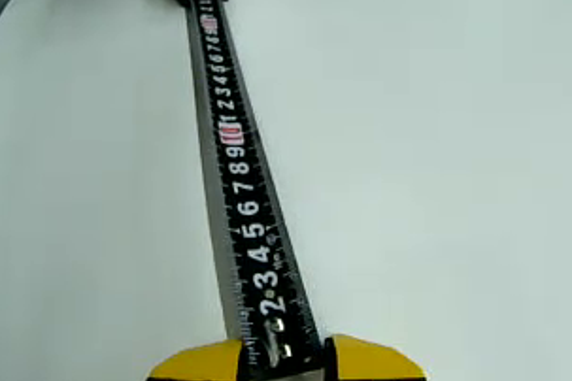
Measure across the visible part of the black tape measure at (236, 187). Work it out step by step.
Physical span ≈ 2.6 cm
Edges: (208, 196), (268, 178)
Span in pixels = √((268 − 208)² + (196 − 178)²) = 63 px
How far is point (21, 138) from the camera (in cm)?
17.9
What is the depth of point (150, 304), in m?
0.13
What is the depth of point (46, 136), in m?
0.18
